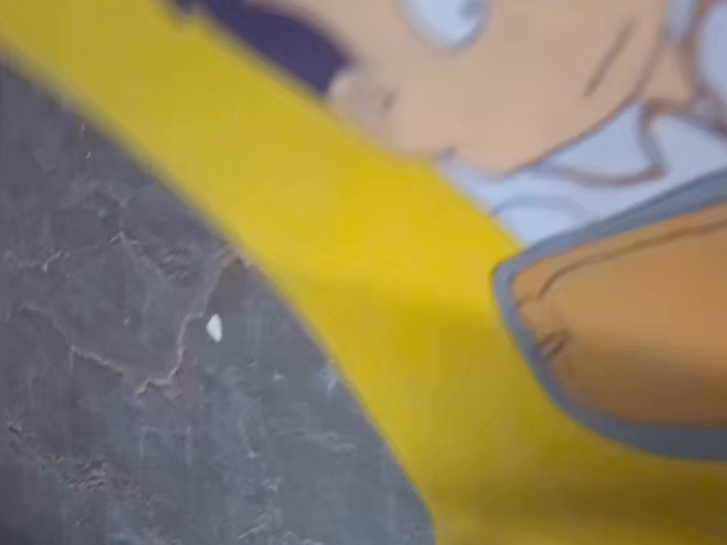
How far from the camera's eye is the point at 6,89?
0.952 feet

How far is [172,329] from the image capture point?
212mm

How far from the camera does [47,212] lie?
267 millimetres

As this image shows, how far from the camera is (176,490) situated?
0.686 ft

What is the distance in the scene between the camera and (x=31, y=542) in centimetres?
27.5

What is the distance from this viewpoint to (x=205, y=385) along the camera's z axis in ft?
0.654

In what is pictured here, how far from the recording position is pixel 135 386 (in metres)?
0.225

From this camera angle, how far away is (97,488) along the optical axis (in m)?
0.241

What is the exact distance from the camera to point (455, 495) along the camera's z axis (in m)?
0.135

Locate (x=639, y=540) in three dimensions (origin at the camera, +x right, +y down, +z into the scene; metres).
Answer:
(0.045, 0.042, 0.106)
